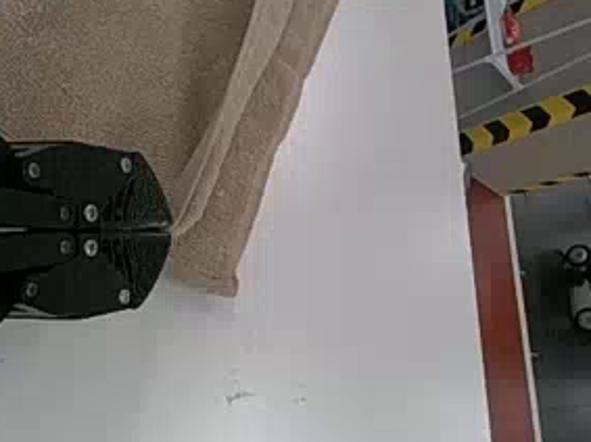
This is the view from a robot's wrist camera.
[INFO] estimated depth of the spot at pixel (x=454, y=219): 49.5 cm
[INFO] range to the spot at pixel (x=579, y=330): 351.1 cm
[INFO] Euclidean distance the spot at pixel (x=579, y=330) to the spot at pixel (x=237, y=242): 409.4 cm
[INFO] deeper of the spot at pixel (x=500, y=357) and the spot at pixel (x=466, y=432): The spot at pixel (x=500, y=357)
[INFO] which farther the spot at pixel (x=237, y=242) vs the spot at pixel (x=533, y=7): The spot at pixel (x=533, y=7)
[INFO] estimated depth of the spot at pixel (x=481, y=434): 43.3 cm
